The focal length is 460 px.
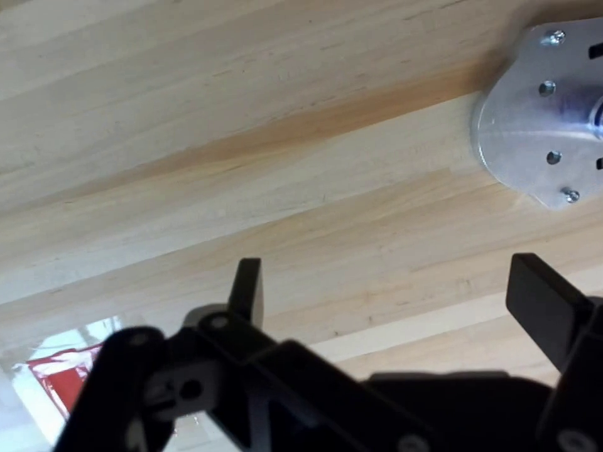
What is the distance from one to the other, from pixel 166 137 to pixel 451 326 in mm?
387

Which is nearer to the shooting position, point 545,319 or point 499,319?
point 545,319

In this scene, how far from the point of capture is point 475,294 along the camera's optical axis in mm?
535

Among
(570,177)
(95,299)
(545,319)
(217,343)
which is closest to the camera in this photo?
(217,343)

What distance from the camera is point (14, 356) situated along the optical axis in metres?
0.550

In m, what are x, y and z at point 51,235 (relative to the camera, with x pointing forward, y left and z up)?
(0.495, 0.270, -0.010)

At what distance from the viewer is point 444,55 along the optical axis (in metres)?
0.440

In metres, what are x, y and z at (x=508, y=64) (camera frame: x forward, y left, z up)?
(0.440, -0.197, 0.153)

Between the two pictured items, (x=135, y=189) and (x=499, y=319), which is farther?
(x=499, y=319)

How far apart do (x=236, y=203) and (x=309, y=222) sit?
80 mm

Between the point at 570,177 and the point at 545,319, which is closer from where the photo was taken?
the point at 545,319

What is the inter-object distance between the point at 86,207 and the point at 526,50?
0.462 m

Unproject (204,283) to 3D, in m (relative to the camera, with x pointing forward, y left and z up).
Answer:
(0.521, 0.110, -0.065)

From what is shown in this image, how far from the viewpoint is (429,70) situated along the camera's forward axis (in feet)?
1.460

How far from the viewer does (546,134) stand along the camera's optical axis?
0.454 metres

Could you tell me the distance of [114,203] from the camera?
1.587ft

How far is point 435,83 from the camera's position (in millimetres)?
449

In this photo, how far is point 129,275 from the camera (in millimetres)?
515

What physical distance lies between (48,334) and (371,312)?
1.249ft

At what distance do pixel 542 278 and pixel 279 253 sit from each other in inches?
15.07

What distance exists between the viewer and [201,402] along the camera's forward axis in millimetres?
119

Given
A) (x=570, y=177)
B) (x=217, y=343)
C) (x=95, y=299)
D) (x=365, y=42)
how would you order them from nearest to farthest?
(x=217, y=343)
(x=365, y=42)
(x=570, y=177)
(x=95, y=299)

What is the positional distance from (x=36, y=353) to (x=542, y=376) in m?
0.620
